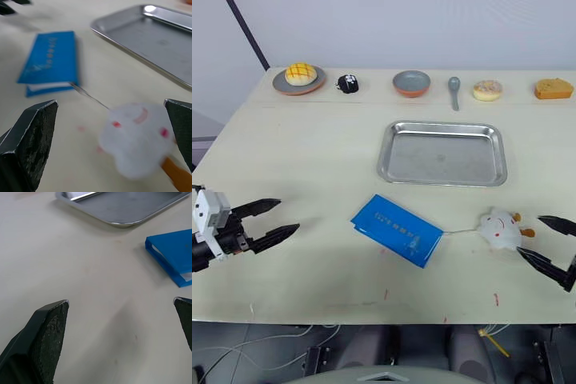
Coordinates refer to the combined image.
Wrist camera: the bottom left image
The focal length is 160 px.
What's the front-to-back distance from the spot at pixel 106,366 to the spot at pixel 184,248, relative to the camera?
The distance from the camera to the spot at pixel 184,248 exceeds that to the spot at pixel 106,366 by 6.8 centimetres.

Give the depth of the spot at pixel 153,284 relative to the camera.
The range from the camera to the spot at pixel 153,284 is 18.4 centimetres.

What distance separates the spot at pixel 41,353 from the camera?
The camera sees the spot at pixel 41,353 at a depth of 6.3 centimetres.

Q: distance between the spot at pixel 145,369 and the spot at pixel 184,248?
As the crow flies, the spot at pixel 145,369 to the spot at pixel 184,248 is 15.6 centimetres.

I want to know how far the spot at pixel 153,284 is from the spot at pixel 184,288.
The spot at pixel 184,288 lies at a distance from the spot at pixel 153,284 of about 3.6 centimetres.

